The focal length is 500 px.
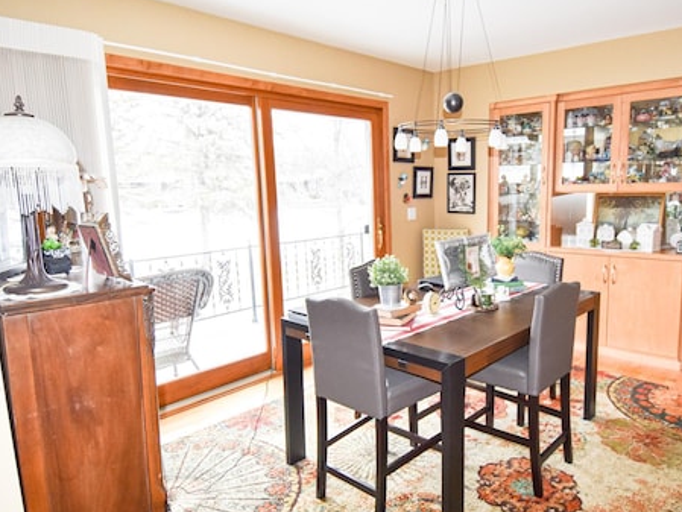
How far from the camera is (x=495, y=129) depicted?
271cm

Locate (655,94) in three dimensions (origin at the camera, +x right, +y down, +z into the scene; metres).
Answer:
(2.39, -1.23, 3.56)

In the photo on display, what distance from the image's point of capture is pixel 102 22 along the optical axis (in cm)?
292

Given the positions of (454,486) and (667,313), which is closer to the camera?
(454,486)

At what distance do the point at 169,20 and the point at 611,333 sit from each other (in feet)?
12.7

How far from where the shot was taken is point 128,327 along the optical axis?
1871 mm

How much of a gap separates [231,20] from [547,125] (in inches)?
103

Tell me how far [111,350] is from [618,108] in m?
3.85

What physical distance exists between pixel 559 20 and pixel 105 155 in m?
3.00

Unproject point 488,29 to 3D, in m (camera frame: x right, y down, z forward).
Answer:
(1.08, -1.65, 3.54)

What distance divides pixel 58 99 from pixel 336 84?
202cm

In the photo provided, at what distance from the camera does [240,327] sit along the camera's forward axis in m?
4.62

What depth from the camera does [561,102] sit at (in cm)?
406

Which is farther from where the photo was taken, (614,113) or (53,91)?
(614,113)

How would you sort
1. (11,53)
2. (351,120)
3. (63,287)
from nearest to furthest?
1. (63,287)
2. (11,53)
3. (351,120)

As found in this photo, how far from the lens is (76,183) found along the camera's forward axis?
1938 millimetres

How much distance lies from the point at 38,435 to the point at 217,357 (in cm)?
226

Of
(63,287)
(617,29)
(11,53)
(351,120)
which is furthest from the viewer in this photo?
(351,120)

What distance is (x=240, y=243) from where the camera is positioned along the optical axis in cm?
391

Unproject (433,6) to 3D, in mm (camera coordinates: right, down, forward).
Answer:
(589, -1564, 3098)

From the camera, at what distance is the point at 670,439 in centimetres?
260

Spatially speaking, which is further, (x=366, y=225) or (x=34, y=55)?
(x=366, y=225)

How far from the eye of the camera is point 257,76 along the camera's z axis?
3.60 m
